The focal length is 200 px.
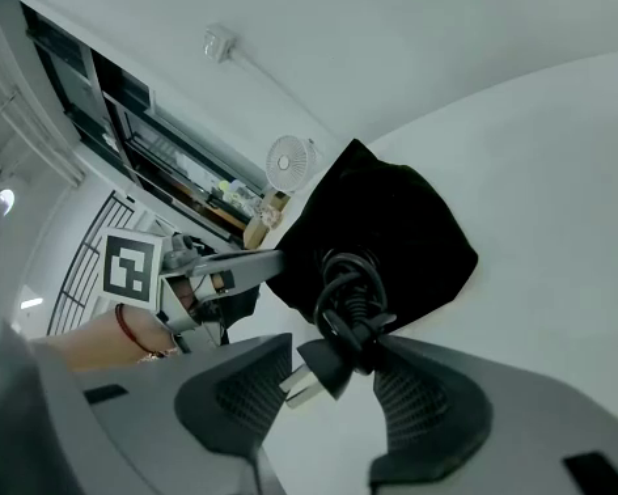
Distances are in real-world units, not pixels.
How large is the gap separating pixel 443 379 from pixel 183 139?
2055 millimetres

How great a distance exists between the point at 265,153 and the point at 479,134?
72.7 cm

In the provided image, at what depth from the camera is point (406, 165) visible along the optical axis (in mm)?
254

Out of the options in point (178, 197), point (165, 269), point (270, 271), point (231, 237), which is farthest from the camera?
point (231, 237)

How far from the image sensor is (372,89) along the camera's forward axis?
0.37m

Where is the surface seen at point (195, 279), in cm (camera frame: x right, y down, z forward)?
(-10.9, 3.1, 18.0)

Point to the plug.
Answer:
[309,371]

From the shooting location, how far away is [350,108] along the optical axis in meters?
0.45

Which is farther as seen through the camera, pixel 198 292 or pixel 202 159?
pixel 202 159

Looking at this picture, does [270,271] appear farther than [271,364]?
Yes

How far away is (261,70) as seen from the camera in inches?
17.18

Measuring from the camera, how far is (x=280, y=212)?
73.8 cm

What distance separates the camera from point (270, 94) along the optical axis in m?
0.50

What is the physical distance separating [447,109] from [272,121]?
0.52m

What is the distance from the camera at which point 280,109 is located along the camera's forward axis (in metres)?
0.54

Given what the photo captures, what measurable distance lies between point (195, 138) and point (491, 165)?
194.5 centimetres

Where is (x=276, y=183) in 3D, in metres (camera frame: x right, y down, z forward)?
(-0.090, -0.174, 0.531)

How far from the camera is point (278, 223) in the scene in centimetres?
72.5
